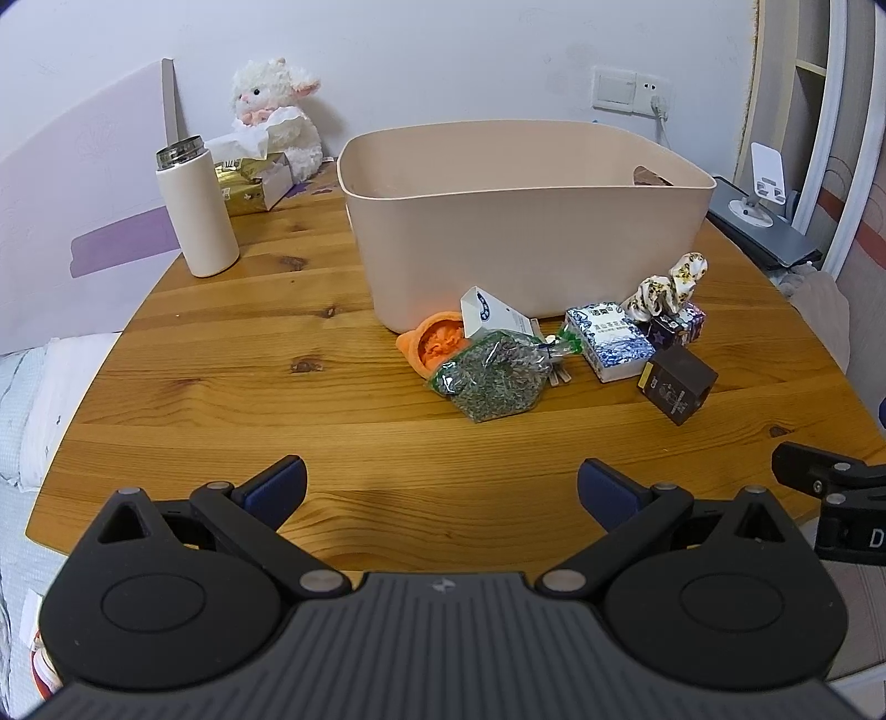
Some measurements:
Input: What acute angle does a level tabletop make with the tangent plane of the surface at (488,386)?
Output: 58 degrees.
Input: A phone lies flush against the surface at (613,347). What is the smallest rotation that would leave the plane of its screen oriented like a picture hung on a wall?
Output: 87 degrees.
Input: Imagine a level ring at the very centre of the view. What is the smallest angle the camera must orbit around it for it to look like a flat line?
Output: 44 degrees.
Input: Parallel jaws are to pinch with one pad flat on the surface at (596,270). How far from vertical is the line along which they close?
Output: 86 degrees.
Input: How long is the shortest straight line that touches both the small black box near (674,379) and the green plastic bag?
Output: 5 cm.
